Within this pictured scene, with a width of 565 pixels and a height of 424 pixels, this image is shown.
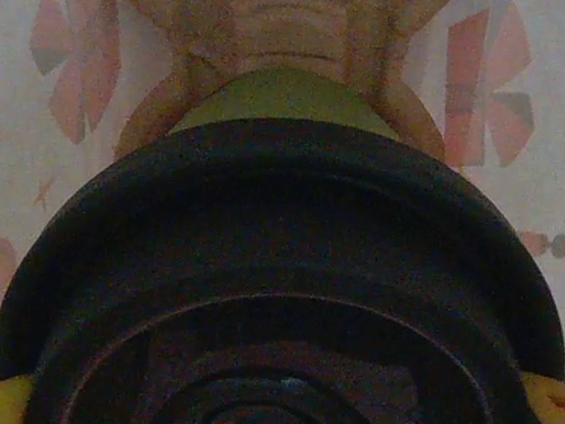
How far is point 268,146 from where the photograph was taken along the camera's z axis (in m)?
0.074

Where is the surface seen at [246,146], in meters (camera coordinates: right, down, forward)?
(-0.005, -0.008, 0.074)

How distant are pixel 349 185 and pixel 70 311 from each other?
0.038m

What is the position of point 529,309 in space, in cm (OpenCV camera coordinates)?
(3.5, 1.4, 8.5)

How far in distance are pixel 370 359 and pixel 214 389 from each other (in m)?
0.020

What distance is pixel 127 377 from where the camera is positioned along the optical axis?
0.075 metres

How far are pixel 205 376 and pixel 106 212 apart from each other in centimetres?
2.4

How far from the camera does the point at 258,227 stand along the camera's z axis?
7.0 cm

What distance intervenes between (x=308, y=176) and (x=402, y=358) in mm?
25

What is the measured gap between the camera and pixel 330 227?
2.80 inches

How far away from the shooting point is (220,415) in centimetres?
7.9

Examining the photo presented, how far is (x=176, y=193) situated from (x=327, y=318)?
0.080 ft

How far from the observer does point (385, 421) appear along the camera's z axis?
78 mm

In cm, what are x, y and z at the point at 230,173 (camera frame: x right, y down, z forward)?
(-0.7, -0.5, 7.5)

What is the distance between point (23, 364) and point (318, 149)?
0.174ft

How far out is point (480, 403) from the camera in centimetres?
7.3

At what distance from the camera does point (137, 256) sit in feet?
0.233

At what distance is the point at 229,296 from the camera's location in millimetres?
66
